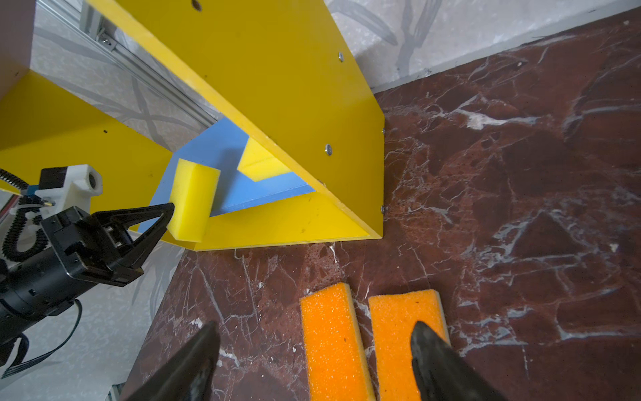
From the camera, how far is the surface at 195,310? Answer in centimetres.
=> I'd say 49.2 centimetres.
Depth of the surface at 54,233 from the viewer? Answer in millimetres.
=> Somewhere near 215 millimetres.
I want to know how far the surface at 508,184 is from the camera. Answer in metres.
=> Around 0.233 metres.
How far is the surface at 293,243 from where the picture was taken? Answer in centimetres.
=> Somewhere near 38.5 centimetres.
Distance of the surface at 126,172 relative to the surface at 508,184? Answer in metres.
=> That's roughly 0.668 metres.
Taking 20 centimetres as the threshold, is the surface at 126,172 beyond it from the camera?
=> Yes
